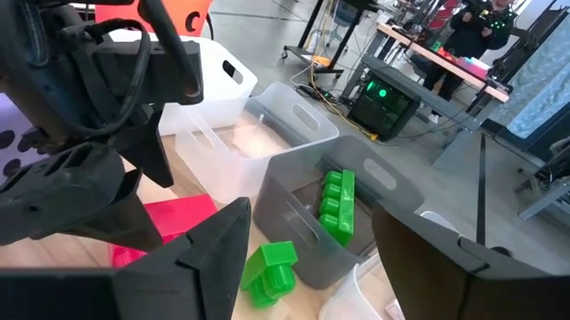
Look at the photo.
> If we only count the gripper's forward direction, how far is the grey bin at column 286, row 212 from the fingertips, in centimeters? Tell me briefly.
15.9 centimeters from the fingertips.
> wrist camera vertical offset from the tool axis to the grey bin at column 286, row 212
I need it in centimeters. Answer in a sentence.
It's 9.5 centimeters down.
> Need the left-right offset of the grey bin at column 286, row 212 wrt the fingertips. I need it in centimeters. Answer in a sentence.
My estimate is 1.0 centimeters left.
